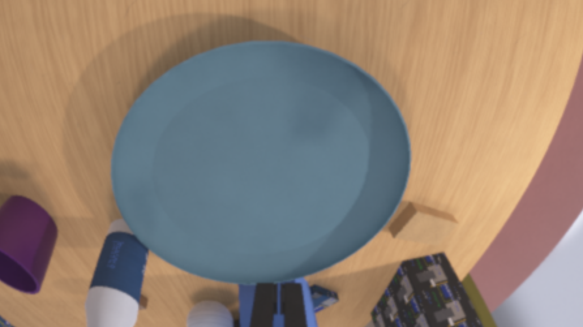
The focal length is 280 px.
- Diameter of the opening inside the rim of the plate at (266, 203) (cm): 21
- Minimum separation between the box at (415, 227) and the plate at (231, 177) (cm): 3
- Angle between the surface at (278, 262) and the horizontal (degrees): 27
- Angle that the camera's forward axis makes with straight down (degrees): 36
